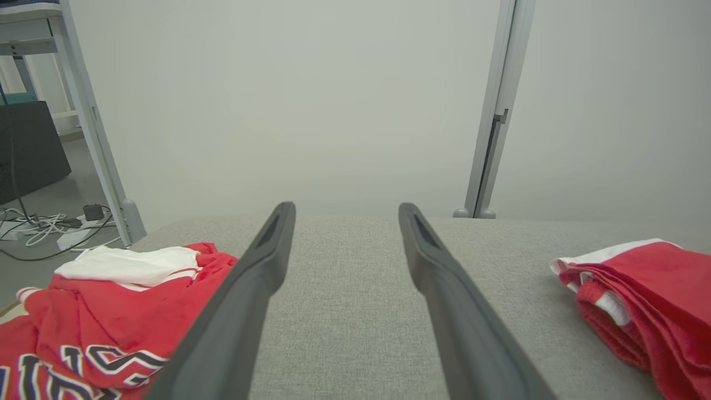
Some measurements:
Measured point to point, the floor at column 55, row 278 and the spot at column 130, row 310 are 0.106 m apart.
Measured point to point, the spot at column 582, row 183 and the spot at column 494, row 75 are 0.367 m apart.
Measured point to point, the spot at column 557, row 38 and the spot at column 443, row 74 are 0.243 m apart.
